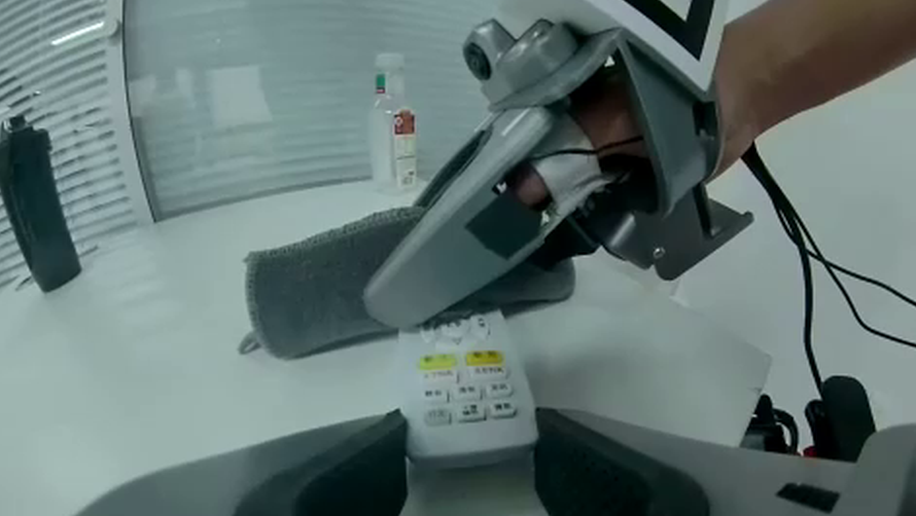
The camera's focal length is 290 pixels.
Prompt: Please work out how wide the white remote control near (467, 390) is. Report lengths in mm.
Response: The physical width of the white remote control near (467, 390) comes out to 46 mm.

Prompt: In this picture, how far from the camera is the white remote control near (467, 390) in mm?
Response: The camera sees the white remote control near (467, 390) at a depth of 101 mm.

